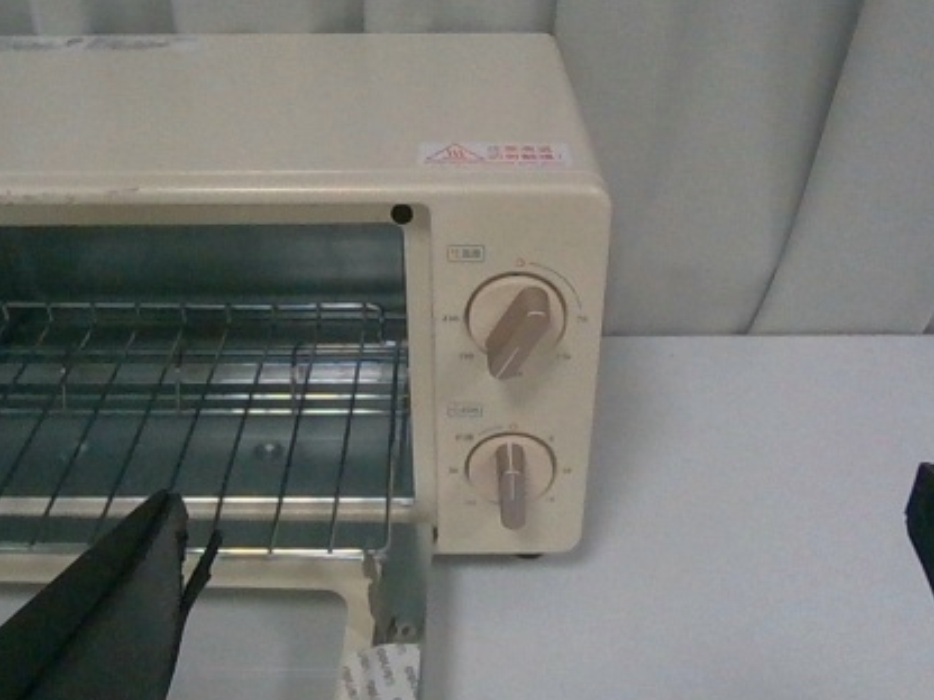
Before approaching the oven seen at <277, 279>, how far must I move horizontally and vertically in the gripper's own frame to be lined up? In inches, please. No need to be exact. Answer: Left by 4 in; down by 7 in
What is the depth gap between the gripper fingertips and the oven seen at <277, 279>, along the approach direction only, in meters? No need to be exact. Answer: 0.37 m
